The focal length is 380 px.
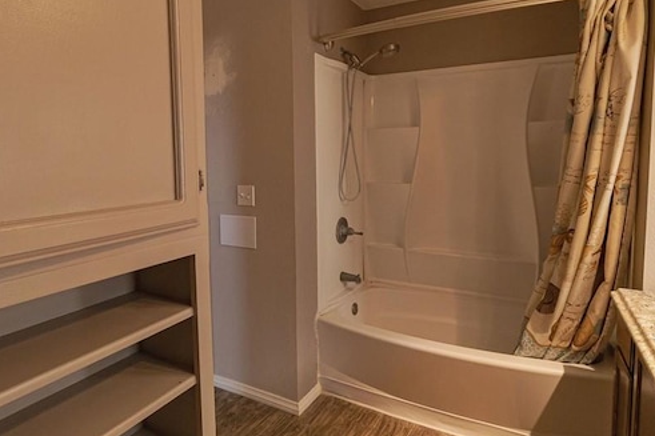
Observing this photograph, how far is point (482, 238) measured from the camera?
8.27ft

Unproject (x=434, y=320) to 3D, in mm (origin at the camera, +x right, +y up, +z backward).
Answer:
(751, -710, -2668)

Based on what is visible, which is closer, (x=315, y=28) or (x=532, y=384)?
(x=532, y=384)

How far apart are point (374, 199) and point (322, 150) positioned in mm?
738

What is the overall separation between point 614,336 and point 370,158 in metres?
1.78

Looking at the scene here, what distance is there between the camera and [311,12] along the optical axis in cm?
210

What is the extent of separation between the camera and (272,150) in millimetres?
2075

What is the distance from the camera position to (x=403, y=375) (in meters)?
2.03

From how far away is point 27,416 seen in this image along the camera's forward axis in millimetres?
938

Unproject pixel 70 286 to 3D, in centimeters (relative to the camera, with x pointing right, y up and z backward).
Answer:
(-50, -13, -77)

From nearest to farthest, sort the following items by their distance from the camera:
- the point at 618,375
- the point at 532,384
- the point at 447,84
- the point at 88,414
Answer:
the point at 88,414, the point at 618,375, the point at 532,384, the point at 447,84

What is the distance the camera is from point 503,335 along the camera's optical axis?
2442 mm

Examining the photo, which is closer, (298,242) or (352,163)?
(298,242)

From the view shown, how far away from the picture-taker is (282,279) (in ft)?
7.05

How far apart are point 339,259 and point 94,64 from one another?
196 centimetres

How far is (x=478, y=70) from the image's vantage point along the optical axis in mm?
2406

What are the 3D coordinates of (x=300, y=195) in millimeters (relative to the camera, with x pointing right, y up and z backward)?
(-142, 129, -2097)

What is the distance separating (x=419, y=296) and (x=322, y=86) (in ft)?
5.20

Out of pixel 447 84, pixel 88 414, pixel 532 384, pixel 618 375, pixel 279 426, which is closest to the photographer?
pixel 88 414

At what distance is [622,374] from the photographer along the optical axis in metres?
1.38

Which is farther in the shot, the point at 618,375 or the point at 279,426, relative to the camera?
the point at 279,426

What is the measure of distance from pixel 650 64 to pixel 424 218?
59.9 inches

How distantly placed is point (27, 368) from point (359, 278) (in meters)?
2.05
